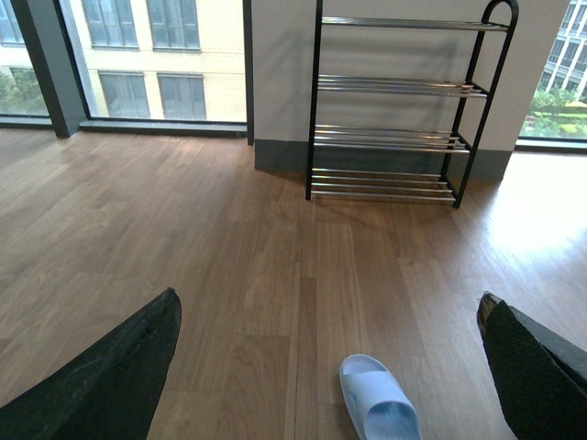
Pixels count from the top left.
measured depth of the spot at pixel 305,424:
23in.
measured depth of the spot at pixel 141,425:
3in.
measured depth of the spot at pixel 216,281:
33in.
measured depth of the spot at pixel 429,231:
41in.
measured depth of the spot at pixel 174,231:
40in.
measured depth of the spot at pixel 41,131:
70in.
